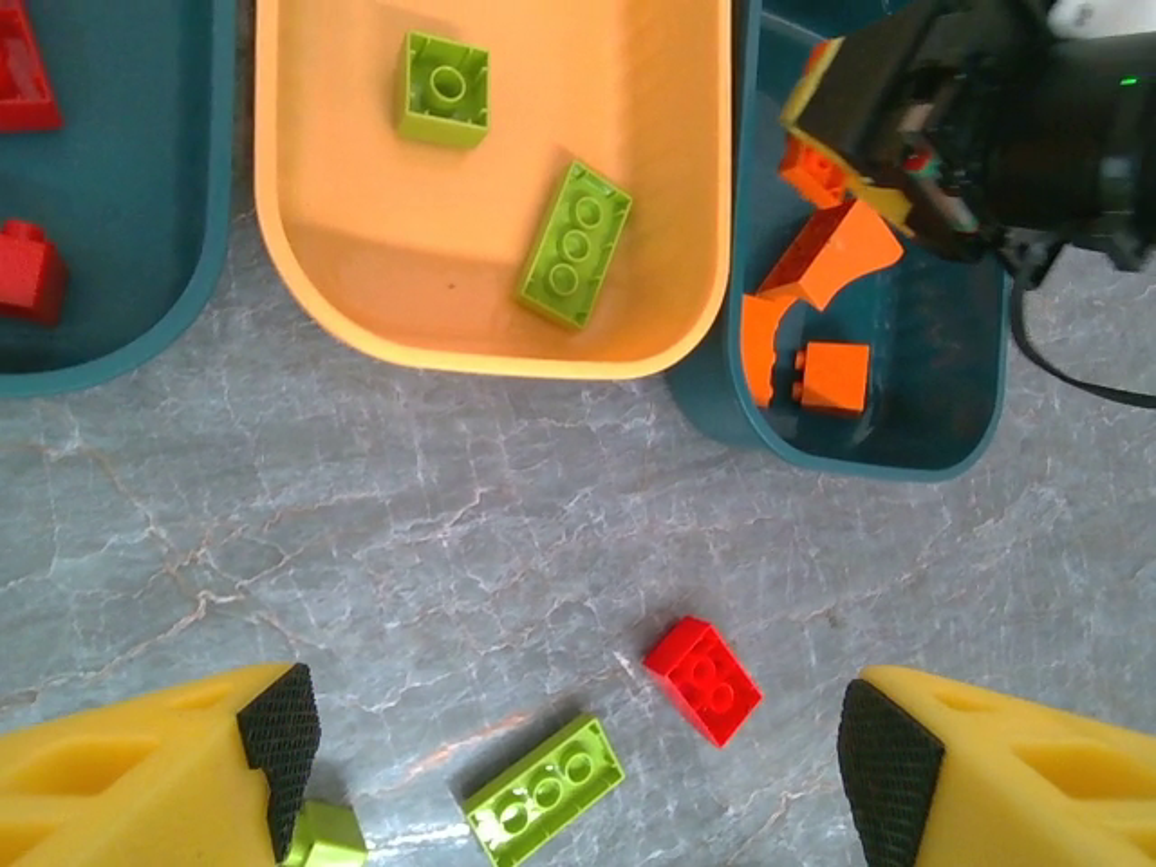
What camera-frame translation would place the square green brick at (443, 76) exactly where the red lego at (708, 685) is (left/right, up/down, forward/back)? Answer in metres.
0.109 metres right, then 0.245 metres down, then 0.047 metres forward
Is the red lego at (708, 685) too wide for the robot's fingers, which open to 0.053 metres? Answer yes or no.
no
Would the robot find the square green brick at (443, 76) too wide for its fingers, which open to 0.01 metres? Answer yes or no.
yes
